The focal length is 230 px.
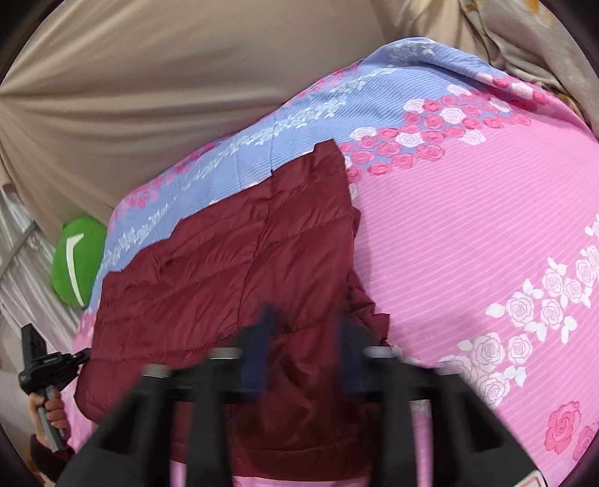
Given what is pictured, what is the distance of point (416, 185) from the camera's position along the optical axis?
213mm

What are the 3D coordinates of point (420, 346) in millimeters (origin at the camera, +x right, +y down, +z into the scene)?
(77, 59, 128)

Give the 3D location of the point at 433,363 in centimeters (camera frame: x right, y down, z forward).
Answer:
(8.2, 6.7, 11.6)

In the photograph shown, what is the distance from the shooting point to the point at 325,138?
1.085ft

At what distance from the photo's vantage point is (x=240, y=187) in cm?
37.8

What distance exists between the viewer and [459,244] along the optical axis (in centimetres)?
15.6

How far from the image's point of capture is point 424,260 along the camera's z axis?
0.165m

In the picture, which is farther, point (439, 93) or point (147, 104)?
point (147, 104)

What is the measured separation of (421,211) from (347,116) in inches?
9.31

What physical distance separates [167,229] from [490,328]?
1.841ft

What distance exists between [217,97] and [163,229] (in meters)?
0.330

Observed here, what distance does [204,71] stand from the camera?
1.145 ft

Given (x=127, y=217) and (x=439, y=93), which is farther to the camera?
(x=127, y=217)

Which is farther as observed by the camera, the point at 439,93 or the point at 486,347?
the point at 439,93

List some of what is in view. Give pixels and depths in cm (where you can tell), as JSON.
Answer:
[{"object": "bedspread", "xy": [468, 225], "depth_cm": 15.9}, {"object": "green cushion", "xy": [77, 262]}, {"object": "jacket", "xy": [232, 262]}]

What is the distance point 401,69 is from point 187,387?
0.495m

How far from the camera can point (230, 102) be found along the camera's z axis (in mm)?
436

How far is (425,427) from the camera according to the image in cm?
9.1
